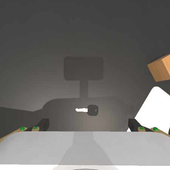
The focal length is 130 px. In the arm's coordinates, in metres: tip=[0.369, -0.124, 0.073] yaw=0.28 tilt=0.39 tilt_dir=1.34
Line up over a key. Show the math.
Key: at (90, 110)
Going straight down, the gripper lands at: (81, 114)
Error right in the image ≈ 0.015 m
Error up in the image ≈ 0.008 m
Image right, in the arm's axes = (cos(yaw), sin(yaw)) = (cos(0.28), sin(0.28)) = (0.961, 0.276)
Image up, in the arm's axes = (-sin(yaw), cos(yaw)) = (-0.276, 0.961)
Move = error right * image right + error up * image up = 0.015 * (0.961, 0.276) + 0.008 * (-0.276, 0.961) = (0.012, 0.012) m
Goal = tip + move = (0.369, -0.124) + (0.012, 0.012) = (0.381, -0.112) m
Length of the move = sqrt(0.012^2 + 0.012^2) = 0.017 m
Already lined up (within 0.02 m)? 0.017 < 0.02, so yes
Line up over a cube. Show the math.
Cube: at (167, 66)
Going straight down, the gripper lands at: (81, 114)
Error right in the image ≈ 0.152 m
Error up in the image ≈ 0.088 m
Image right, in the arm's axes = (cos(yaw), sin(yaw)) = (cos(0.28), sin(0.28)) = (0.961, 0.276)
Image up, in the arm's axes = (-sin(yaw), cos(yaw)) = (-0.276, 0.961)
Move = error right * image right + error up * image up = 0.152 * (0.961, 0.276) + 0.088 * (-0.276, 0.961) = (0.122, 0.127) m
Goal = tip + move = (0.369, -0.124) + (0.122, 0.127) = (0.491, 0.003) m
Length of the move = sqrt(0.122^2 + 0.127^2) = 0.176 m
Already lined up (within 0.02 m)? 0.176 >= 0.02, so no
